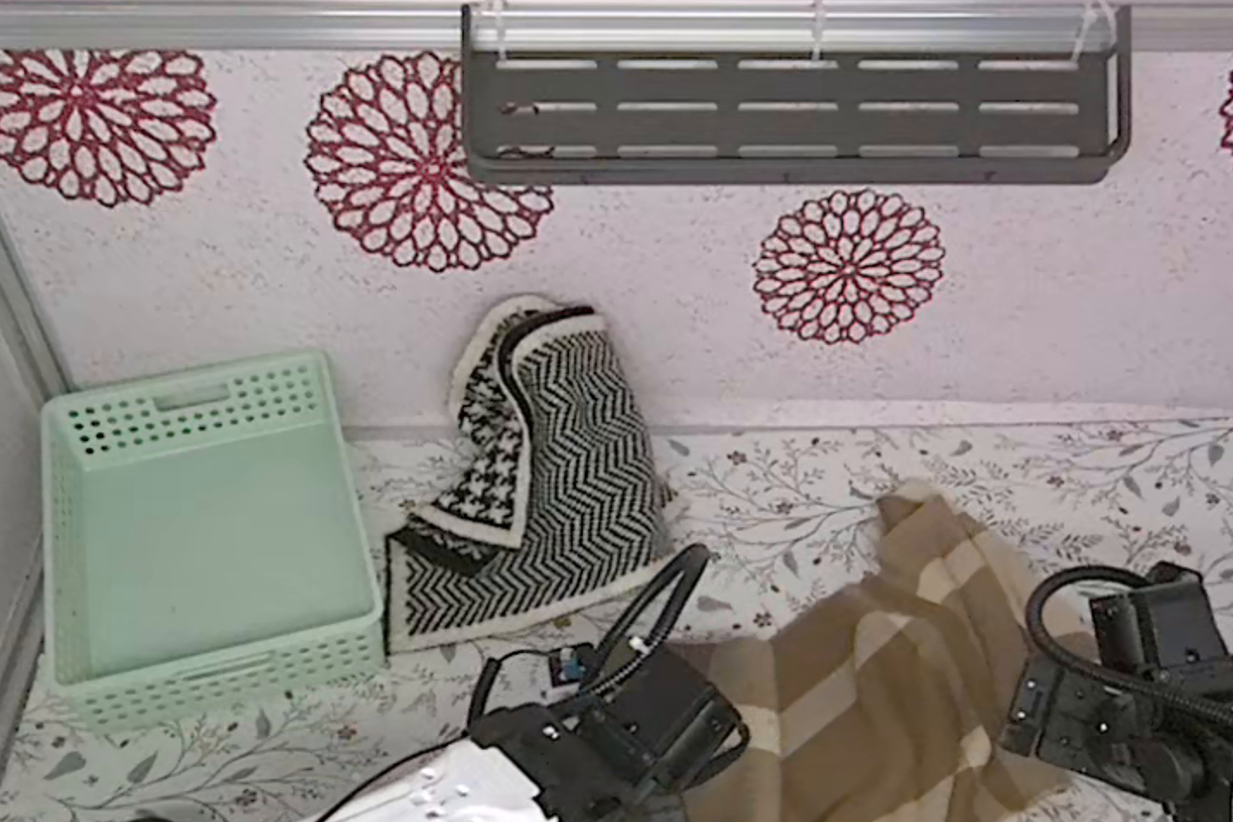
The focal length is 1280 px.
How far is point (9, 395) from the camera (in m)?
1.183
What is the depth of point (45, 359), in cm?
117.8
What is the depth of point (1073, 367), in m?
1.248
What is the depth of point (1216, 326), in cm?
119.3
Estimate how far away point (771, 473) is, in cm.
121.6
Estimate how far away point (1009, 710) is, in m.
0.851
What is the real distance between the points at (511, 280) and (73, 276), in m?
0.386
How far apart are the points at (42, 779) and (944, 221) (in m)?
0.876
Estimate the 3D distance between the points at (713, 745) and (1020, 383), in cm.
70.5
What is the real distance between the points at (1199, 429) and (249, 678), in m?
0.918
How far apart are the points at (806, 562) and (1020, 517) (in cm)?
20.6
